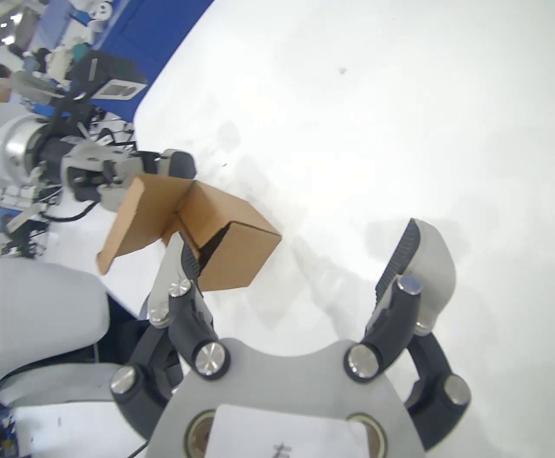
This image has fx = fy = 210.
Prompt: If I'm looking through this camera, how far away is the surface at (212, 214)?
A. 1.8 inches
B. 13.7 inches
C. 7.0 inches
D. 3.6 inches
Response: C

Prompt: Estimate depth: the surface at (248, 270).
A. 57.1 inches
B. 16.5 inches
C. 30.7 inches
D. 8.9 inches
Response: D

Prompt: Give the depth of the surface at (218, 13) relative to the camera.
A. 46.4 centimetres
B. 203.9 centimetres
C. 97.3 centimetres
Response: A

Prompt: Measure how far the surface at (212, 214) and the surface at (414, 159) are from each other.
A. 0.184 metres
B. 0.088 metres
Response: A

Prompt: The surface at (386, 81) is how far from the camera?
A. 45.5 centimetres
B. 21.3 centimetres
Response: B

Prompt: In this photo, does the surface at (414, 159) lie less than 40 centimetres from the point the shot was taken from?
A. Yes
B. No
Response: A

